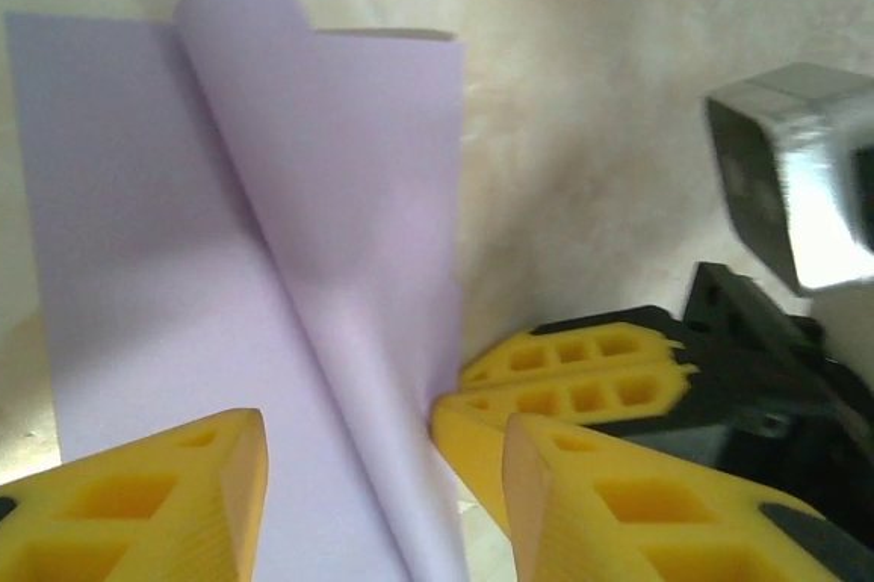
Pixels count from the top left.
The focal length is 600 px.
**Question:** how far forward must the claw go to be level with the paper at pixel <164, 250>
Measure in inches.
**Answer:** 1

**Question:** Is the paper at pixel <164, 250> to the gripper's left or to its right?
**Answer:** left

